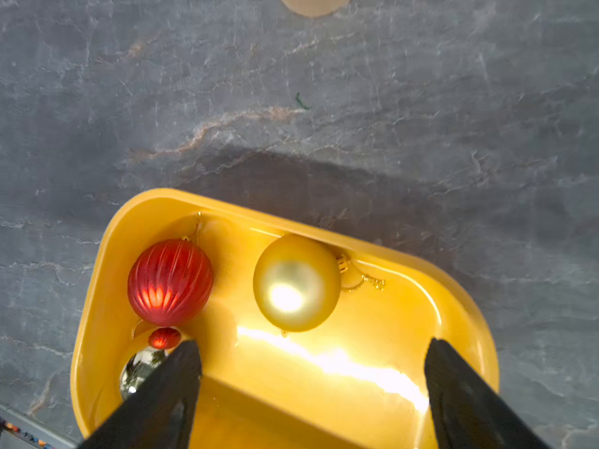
If this image were shown on a transparent display and viewed from its back, is the red bauble at (172, 274) to the right or left of the matte gold bauble at (297, 270)?
1: left
2: right
2
From the camera's angle, does the matte gold bauble at (297, 270) head right if it's pushed away from the red bauble at (172, 274)?
1: no
2: yes
2
